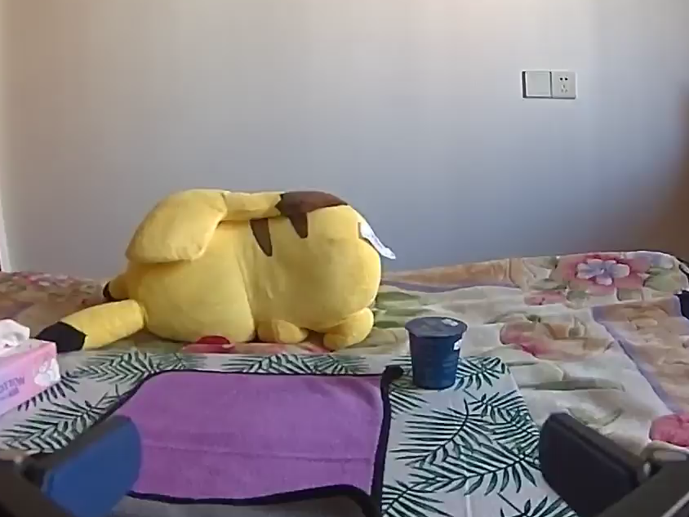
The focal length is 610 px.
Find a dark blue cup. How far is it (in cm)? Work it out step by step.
Position in the image: (432, 336)
Edges: (436, 317), (436, 389)
Span in pixels = 389 - 317 = 72 px
Actual span: about 7.8 cm
Depth = focal length * actual span / span in pixels = 610 * 7.8 / 72 = 66.1 cm
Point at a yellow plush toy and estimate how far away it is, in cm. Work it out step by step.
Position in the image: (278, 267)
Edges: (215, 190), (216, 335)
Span in pixels = sqrt((216 - 215)^2 + (335 - 190)^2) = 145 px
Actual span: about 21.2 cm
Depth = focal length * actual span / span in pixels = 610 * 21.2 / 145 = 89.2 cm
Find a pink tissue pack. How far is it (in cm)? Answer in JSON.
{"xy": [15, 377], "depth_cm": 58.5}
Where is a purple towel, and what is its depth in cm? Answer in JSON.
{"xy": [255, 462], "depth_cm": 49.3}
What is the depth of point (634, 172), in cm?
172.2
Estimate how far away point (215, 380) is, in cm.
66.9
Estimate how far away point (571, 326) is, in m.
0.849
